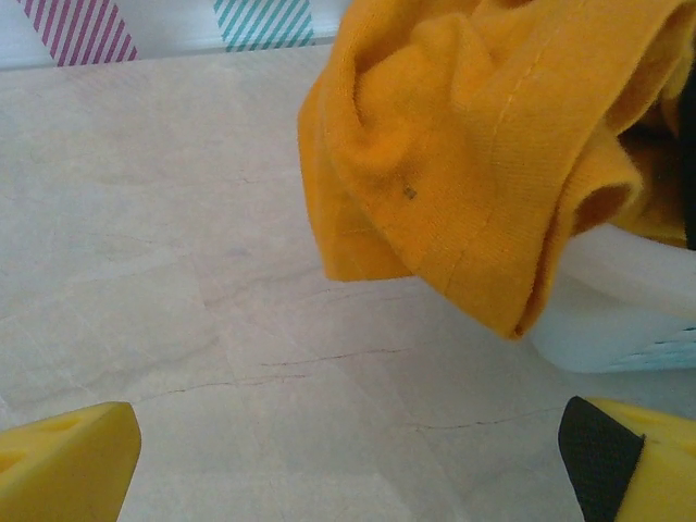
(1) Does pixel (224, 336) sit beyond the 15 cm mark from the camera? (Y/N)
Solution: Y
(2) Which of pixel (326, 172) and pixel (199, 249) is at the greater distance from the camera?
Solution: Pixel (199, 249)
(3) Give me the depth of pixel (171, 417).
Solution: Approx. 17.2 cm
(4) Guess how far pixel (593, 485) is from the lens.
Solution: Approx. 8.3 cm
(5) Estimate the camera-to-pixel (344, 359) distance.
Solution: Approx. 18.2 cm
